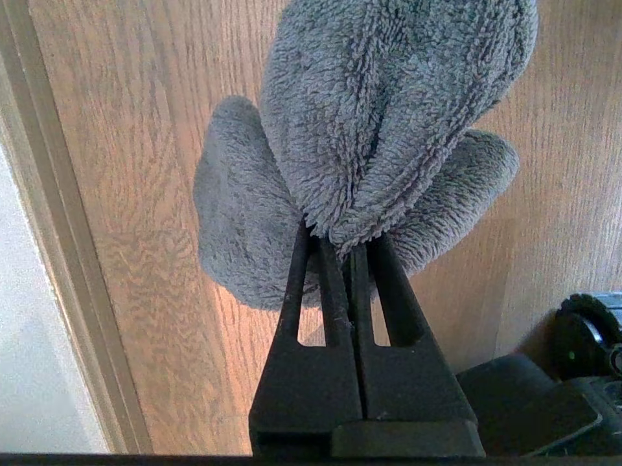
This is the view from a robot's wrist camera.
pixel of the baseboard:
(50, 226)
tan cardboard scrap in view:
No
